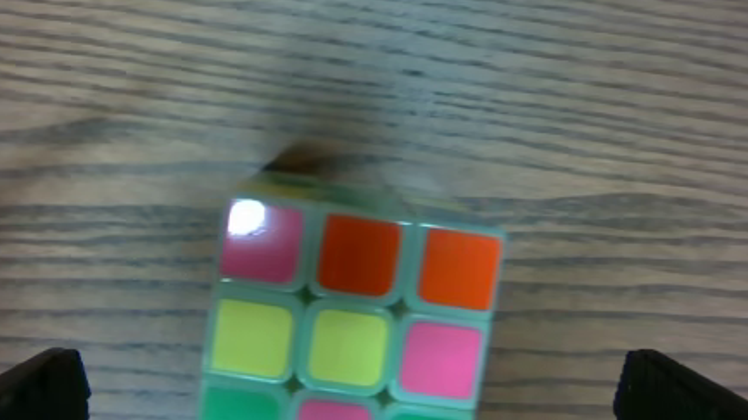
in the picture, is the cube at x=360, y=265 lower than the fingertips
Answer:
No.
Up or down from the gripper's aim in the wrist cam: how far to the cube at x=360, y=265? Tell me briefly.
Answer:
1.0 cm up.
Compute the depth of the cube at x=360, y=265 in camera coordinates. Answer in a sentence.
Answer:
Its depth is about 10.8 cm.
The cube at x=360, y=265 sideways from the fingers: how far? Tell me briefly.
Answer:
About 0.4 cm right, I think.
